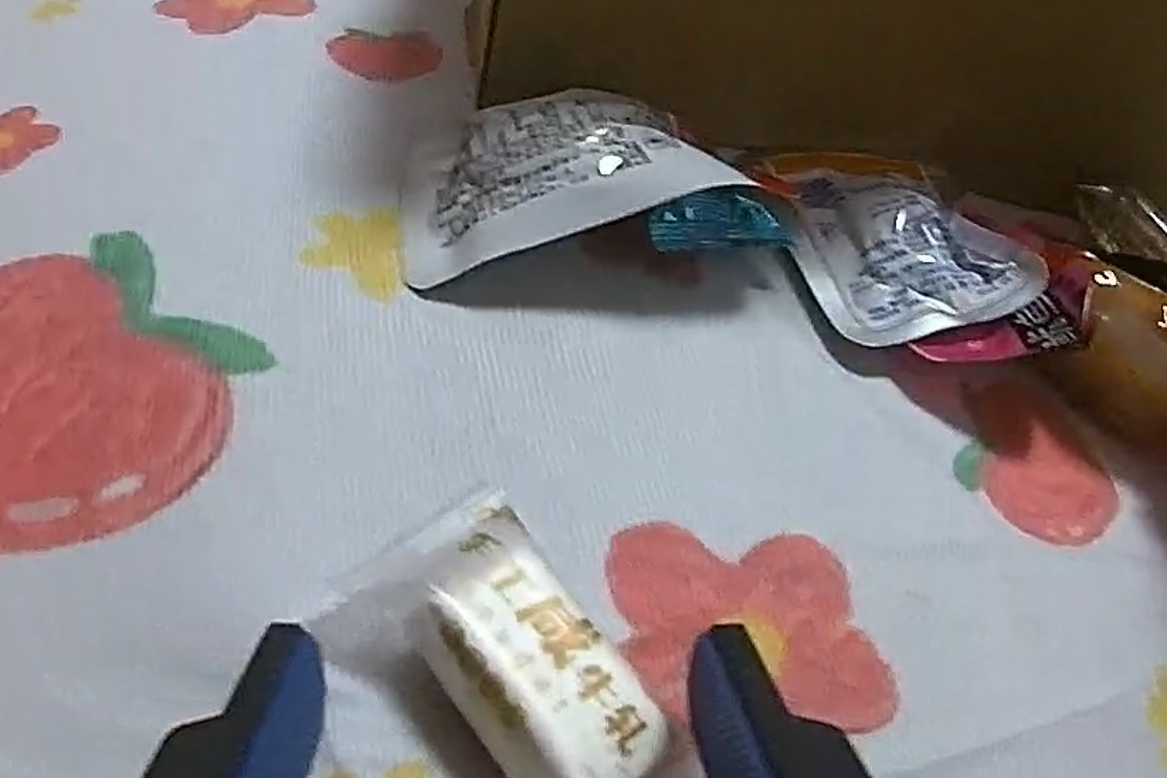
If the white pouch at 532,179 stays put and the amber pack is nudged sideways toward it, is the amber pack nudged right or left? -> left
To carry the amber pack over to the silver pouch at 920,255, should the arm head toward the right side of the frame? -> no
In a pixel editor, which arrow, right or left, would you hold to drag a marker placed on the silver pouch at 920,255 over to the white pouch at 532,179? -> left
